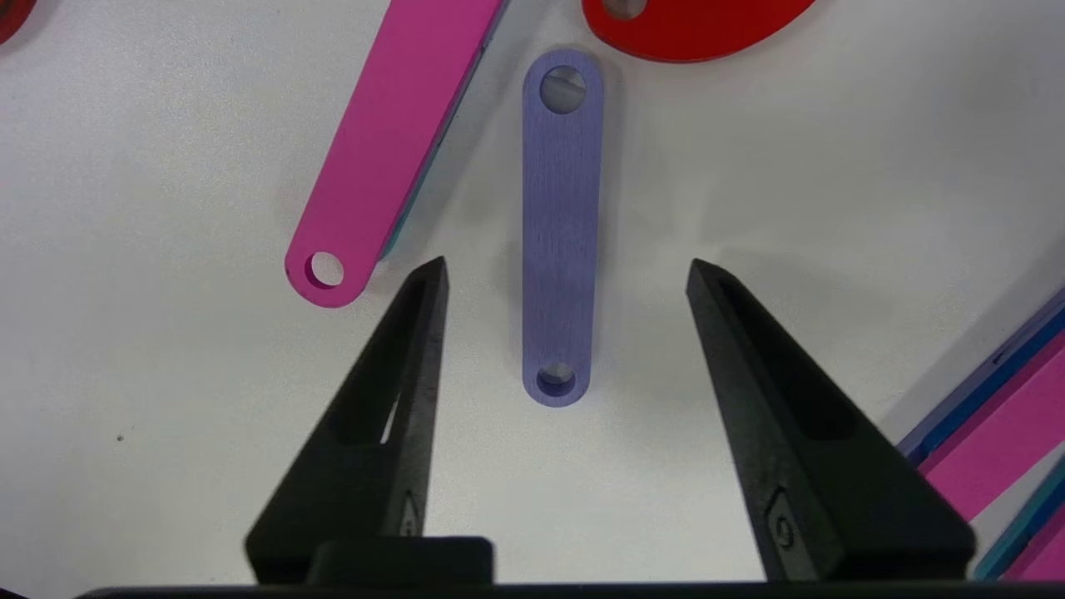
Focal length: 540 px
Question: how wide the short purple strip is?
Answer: Around 1.9 cm

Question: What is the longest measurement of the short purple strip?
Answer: Around 9.0 cm

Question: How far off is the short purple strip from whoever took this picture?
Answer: Around 13.0 cm

